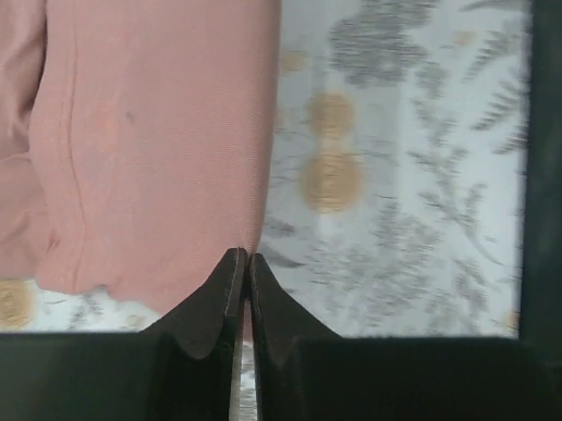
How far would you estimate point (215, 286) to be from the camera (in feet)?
0.349

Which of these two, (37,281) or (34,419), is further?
(37,281)

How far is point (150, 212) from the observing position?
0.248 metres

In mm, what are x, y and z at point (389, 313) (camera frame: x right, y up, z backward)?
(67, -65, -273)

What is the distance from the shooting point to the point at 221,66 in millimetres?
195

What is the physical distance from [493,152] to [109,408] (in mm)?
280

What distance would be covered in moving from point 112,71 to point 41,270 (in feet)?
0.459

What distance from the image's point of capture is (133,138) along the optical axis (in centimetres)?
25.5

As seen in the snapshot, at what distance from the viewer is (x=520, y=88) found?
264mm

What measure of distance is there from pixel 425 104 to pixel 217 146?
0.142 meters

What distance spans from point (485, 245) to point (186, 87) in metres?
0.199

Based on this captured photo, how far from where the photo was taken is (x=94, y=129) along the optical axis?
10.37 inches

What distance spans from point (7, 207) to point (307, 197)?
0.667ft

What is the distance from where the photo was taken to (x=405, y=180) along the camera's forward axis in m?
0.269

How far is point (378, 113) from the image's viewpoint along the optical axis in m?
0.268

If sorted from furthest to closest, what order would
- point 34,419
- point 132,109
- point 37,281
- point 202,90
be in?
point 37,281, point 132,109, point 202,90, point 34,419

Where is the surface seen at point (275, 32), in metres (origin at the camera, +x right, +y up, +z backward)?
(-0.003, 0.084, -0.201)

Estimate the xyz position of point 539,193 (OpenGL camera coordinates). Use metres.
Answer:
(0.155, 0.011, -0.266)

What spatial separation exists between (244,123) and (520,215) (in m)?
0.182

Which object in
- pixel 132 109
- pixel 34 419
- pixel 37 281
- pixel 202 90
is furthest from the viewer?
pixel 37 281

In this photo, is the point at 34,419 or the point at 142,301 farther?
the point at 142,301

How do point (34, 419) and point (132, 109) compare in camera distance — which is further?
point (132, 109)

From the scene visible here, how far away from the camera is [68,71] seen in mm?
266
